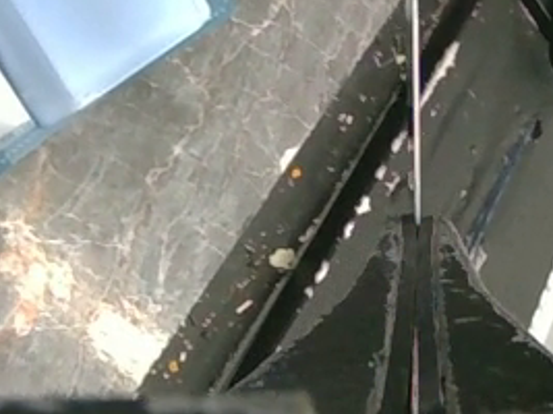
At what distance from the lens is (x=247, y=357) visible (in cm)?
32.5

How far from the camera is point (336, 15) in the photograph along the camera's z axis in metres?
0.353

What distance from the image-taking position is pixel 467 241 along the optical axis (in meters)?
0.391

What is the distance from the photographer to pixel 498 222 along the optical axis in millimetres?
400

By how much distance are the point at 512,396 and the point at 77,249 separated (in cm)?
22.6

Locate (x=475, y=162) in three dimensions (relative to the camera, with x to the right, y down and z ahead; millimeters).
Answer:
(90, -20, 396)

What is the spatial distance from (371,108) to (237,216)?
0.083 metres

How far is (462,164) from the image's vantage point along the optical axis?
0.391 m

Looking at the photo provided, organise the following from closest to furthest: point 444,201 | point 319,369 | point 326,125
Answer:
point 319,369
point 326,125
point 444,201

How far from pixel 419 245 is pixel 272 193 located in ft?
0.678

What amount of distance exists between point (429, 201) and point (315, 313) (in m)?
0.077

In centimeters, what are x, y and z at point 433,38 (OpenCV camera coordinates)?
(7.2, -7.6, 39.8)

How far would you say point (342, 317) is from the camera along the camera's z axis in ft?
0.326

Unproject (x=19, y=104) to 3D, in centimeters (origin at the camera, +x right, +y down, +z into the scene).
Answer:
(-7.1, -3.0, 26.7)

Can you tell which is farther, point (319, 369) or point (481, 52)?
point (481, 52)

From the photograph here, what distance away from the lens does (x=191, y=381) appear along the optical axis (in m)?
0.312

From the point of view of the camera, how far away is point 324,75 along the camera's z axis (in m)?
0.348

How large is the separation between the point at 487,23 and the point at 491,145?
2.30 inches

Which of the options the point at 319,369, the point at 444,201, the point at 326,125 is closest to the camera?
the point at 319,369

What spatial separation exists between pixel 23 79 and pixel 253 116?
0.088m

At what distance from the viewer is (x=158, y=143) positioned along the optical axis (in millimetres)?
304

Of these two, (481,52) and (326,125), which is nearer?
(326,125)
